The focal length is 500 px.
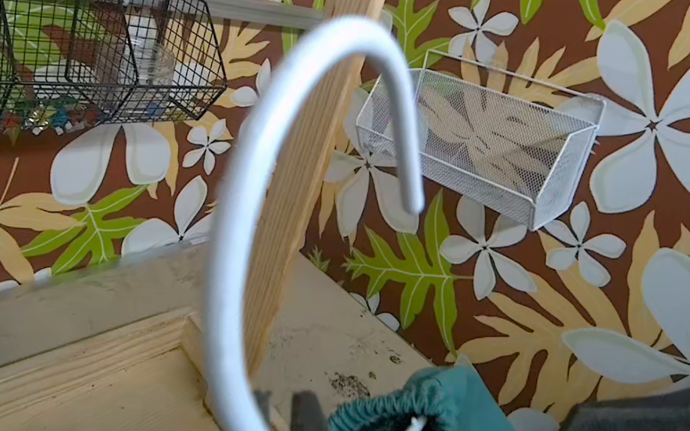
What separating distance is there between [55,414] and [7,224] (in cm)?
24.0

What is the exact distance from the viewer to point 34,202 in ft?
2.03

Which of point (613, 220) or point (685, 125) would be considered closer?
point (685, 125)

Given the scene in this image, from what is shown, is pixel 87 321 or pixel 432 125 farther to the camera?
pixel 432 125

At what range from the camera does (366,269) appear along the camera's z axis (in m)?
0.95

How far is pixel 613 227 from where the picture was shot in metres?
0.69

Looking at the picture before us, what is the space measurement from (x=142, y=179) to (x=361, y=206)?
38.8cm

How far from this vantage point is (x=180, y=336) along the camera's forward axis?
2.086ft

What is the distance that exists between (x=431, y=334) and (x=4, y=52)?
0.73m

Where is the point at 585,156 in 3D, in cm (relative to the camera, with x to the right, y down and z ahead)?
(30.0, -7.7, 68.6)

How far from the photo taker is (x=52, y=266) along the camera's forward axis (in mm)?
691

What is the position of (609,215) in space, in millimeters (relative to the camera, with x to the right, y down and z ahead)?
(328, -8, 695)

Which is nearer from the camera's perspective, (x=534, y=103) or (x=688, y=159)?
(x=688, y=159)

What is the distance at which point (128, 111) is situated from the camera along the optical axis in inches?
20.07

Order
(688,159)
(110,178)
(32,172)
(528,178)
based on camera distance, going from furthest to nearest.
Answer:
(528,178) → (110,178) → (688,159) → (32,172)

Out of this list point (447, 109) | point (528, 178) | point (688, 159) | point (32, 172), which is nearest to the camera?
point (32, 172)

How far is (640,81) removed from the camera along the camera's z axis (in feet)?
2.10

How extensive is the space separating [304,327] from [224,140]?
1.016 feet

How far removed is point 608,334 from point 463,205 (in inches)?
9.28

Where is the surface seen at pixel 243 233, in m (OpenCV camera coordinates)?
(-0.013, 0.002, 0.061)

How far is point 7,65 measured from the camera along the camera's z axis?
490 millimetres

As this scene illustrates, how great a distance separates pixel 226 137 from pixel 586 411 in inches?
29.02

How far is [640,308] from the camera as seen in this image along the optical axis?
69.8 cm
